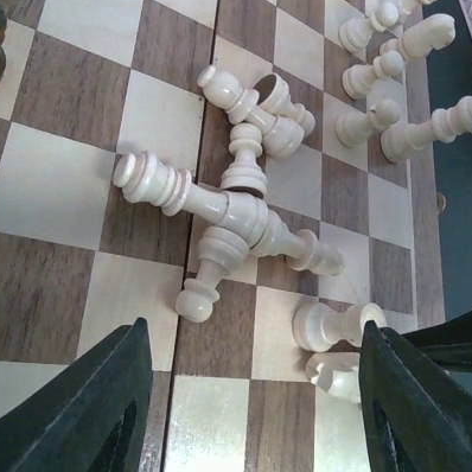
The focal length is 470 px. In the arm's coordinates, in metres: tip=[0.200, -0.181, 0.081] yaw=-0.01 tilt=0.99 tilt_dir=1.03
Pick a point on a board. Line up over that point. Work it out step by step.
Board: at (32, 257)
Spot straight below the gripper: (151, 353)
Gap right in the image ≈ -0.035 m
Gap up in the image ≈ 0.024 m
Image right, in the arm's axes = (cos(yaw), sin(yaw)) = (cos(-0.01), sin(-0.01)) = (1.000, -0.010)
Image up, in the arm's axes = (-sin(yaw), cos(yaw)) = (0.010, 1.000)
Move = gap right × image right + gap up × image up = -0.035 × (1.000, -0.010) + 0.024 × (0.010, 1.000) = (-0.035, 0.024) m
New position = tip + move = (0.200, -0.181) + (-0.035, 0.024) = (0.165, -0.157) m
Length of the move = √((-0.035)² + 0.024²) = 0.042 m
Lined up to begin with (within 0.02 m)? 0.042 ≥ 0.02, so no
